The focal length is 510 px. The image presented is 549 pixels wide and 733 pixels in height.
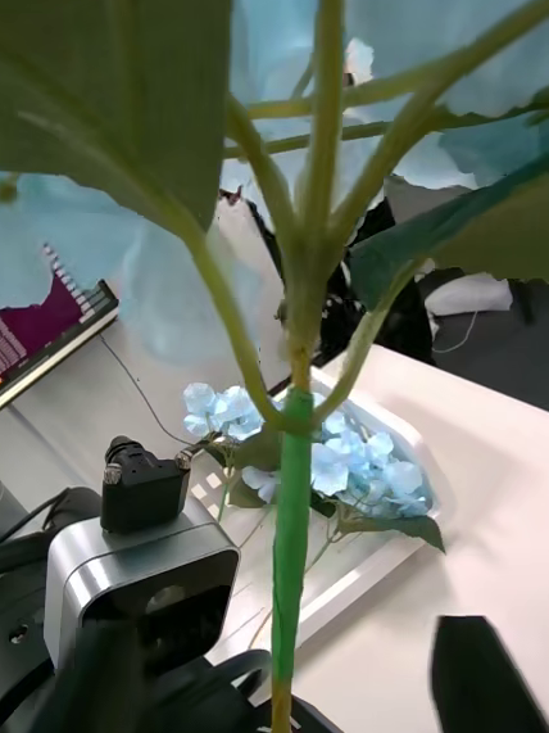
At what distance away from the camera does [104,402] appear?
2151mm

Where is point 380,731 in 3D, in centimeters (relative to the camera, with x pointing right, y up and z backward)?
(8.8, -30.5, -40.7)

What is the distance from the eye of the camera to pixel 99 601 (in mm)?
105

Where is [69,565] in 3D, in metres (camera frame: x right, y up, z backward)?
(-0.045, -0.044, -0.110)

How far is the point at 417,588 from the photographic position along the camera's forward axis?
1.628 ft

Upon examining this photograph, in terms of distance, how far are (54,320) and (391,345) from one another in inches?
53.61

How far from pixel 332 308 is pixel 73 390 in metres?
1.41

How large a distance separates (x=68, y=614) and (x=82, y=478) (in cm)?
227.8

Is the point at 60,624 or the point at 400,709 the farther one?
the point at 400,709

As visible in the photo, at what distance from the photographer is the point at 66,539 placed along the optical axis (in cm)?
11.5

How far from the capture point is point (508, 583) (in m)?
0.46

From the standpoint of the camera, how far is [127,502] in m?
0.12

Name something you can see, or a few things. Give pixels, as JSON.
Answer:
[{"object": "blue flower", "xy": [408, 49]}]

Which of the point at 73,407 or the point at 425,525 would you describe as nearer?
the point at 425,525

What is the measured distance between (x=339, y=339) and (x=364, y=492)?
0.59 m

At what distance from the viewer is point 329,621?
0.51 meters

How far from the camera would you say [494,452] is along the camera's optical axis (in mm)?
590

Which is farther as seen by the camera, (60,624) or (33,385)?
(33,385)
